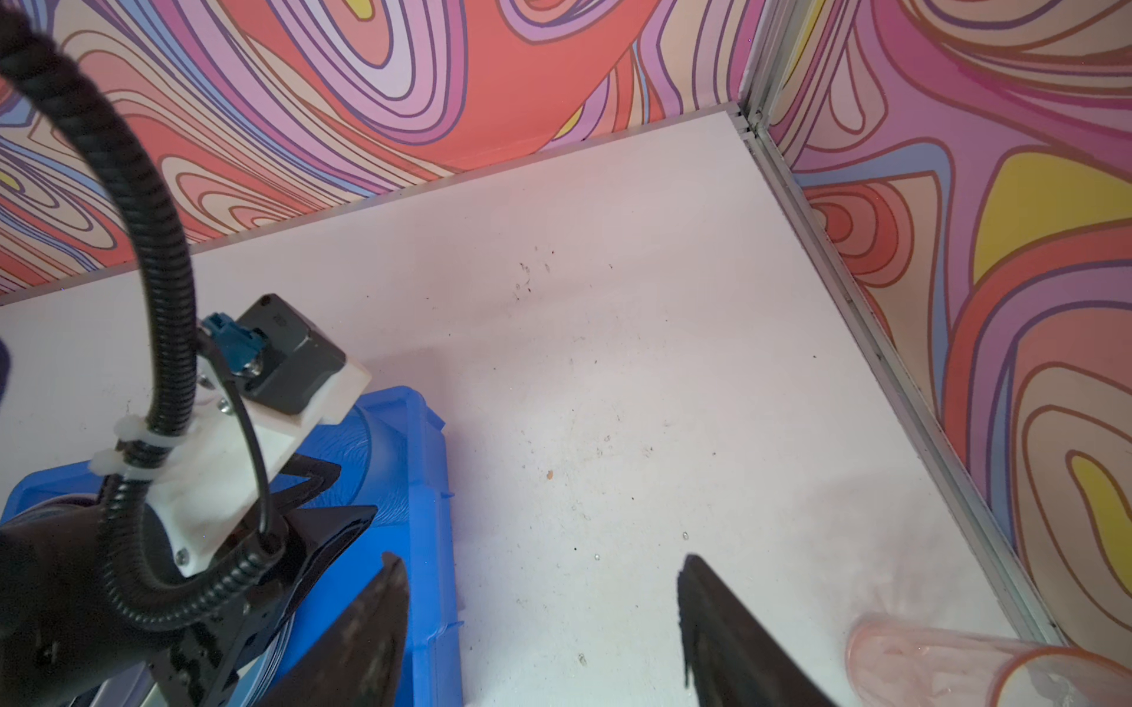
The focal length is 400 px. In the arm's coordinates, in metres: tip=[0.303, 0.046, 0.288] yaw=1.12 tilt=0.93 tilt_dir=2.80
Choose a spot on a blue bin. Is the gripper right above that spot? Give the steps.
Blue bin: at (387, 443)
Spot straight below the gripper: (588, 561)
Gap right in the image: about -0.133 m
Gap up in the image: about 0.072 m
Image right, in the arm's axes = (cos(yaw), sin(yaw)) = (cos(1.12), sin(1.12)) = (0.436, 0.900)
Image up, in the arm's axes = (-sin(yaw), cos(yaw)) = (-0.900, 0.436)
Move = gap right * image right + gap up * image up = -0.133 * (0.436, 0.900) + 0.072 * (-0.900, 0.436) = (-0.123, -0.088) m
New position = tip + move = (0.303, 0.046) + (-0.123, -0.088) = (0.180, -0.042) m
Distance to move = sqrt((-0.123)^2 + (-0.088)^2) = 0.151 m
Lined up (within 0.02 m)? 0.151 >= 0.02, so no
